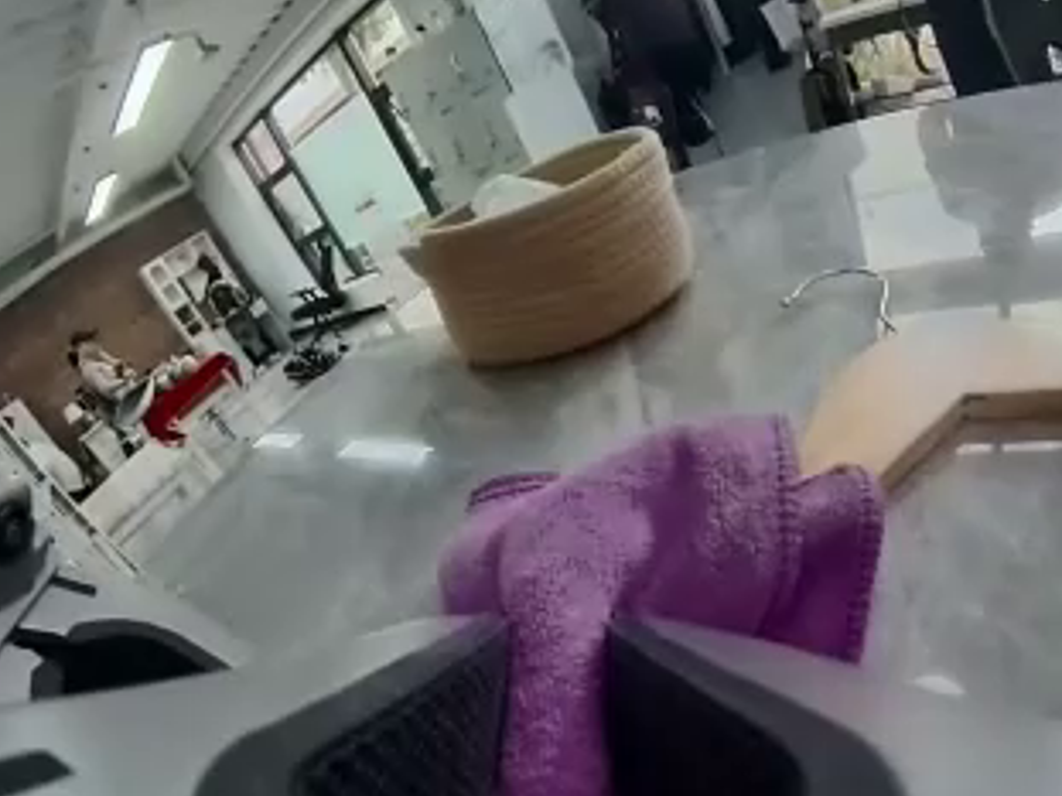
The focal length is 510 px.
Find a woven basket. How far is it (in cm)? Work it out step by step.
Pixel: (551, 278)
Edges: (533, 204), (602, 341)
Span in pixels = √((602 - 533)² + (341 - 204)²) = 153 px
True span ≈ 8.5 cm
Distance = focal length × true span / span in pixels = 510 × 8.5 / 153 = 28.3 cm
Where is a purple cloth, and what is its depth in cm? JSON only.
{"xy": [701, 527], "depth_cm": 10.8}
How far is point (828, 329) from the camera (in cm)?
22.1
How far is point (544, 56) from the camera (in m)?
2.577
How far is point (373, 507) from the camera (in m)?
0.263
